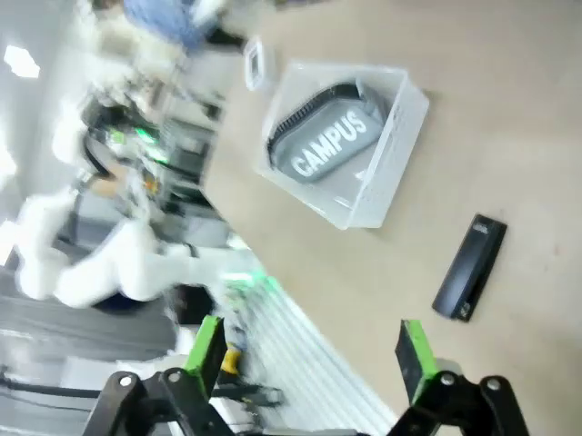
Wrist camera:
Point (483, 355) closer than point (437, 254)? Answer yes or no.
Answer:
yes
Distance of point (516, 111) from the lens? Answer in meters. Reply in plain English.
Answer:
It's 0.293 metres away.
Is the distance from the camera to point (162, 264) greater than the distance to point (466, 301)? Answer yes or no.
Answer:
yes
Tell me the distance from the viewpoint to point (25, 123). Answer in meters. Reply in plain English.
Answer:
3.100 metres.
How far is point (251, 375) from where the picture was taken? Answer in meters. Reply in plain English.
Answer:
It's about 0.922 metres away.
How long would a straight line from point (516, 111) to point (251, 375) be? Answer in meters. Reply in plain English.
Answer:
My estimate is 0.939 metres.
